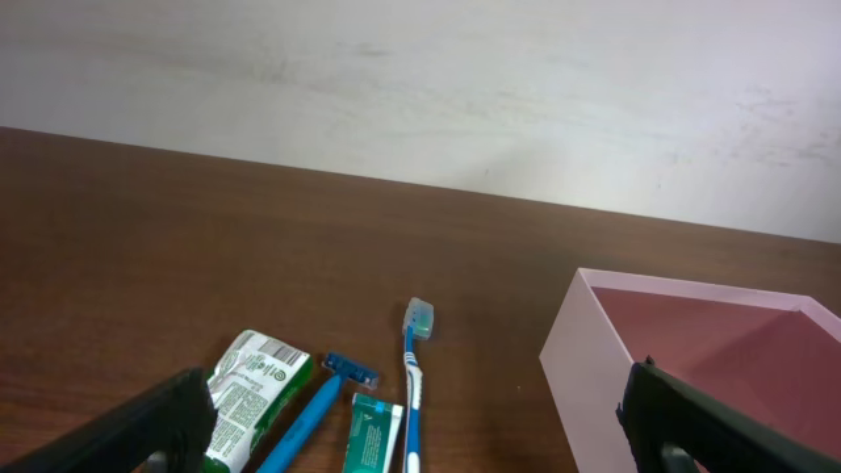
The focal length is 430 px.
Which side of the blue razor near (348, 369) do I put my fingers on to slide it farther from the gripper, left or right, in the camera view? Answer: right
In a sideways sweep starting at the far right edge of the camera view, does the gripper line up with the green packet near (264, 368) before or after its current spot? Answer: after
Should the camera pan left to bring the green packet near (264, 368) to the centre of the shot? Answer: yes
